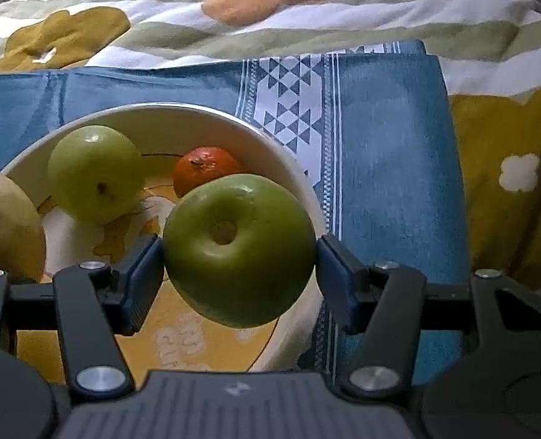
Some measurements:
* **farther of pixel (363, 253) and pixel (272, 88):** Pixel (272, 88).
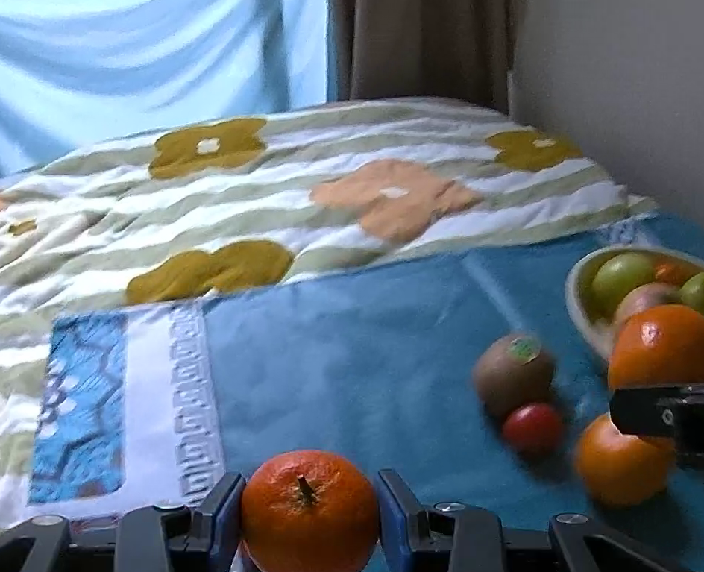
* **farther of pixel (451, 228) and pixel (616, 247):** Pixel (451, 228).
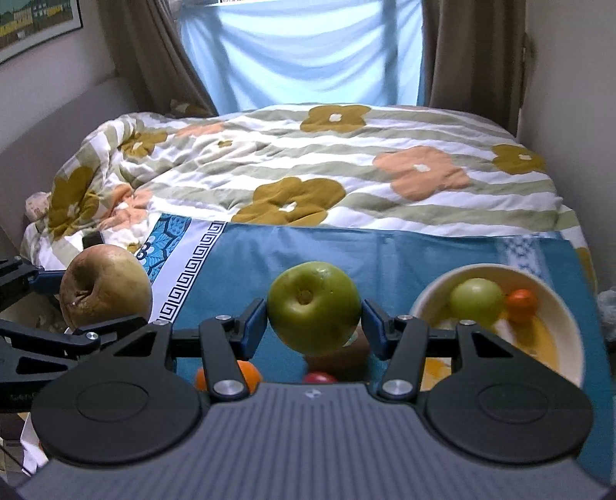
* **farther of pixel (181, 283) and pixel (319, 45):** Pixel (319, 45).
